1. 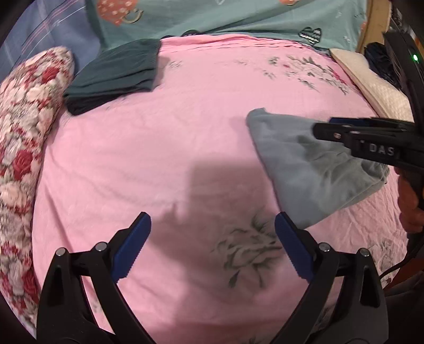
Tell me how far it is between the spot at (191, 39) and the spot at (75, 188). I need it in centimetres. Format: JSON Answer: {"estimate_cm": 48.3}
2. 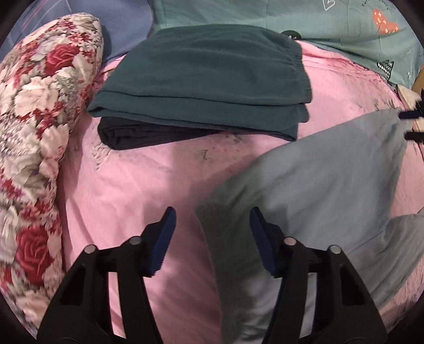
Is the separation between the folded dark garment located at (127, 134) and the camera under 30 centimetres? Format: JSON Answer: {"estimate": true}
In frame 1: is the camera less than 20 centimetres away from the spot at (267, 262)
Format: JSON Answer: {"estimate": true}
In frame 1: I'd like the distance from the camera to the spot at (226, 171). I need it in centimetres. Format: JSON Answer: {"estimate_cm": 20.7}
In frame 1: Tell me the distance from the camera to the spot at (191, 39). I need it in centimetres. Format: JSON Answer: {"estimate_cm": 37.1}
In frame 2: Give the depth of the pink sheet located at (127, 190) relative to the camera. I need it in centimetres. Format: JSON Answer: {"estimate_cm": 16.2}
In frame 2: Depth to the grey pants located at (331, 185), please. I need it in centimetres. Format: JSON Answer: {"estimate_cm": 15.9}
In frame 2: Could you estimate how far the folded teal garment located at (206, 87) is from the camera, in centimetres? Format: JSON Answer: {"estimate_cm": 13.7}
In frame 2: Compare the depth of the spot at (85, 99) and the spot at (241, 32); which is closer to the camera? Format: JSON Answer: {"estimate": "spot at (241, 32)"}
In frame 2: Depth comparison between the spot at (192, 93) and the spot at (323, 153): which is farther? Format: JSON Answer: {"estimate": "spot at (323, 153)"}
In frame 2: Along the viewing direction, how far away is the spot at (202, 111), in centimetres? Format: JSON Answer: {"estimate_cm": 14.0}
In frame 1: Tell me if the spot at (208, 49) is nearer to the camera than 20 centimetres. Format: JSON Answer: {"estimate": false}
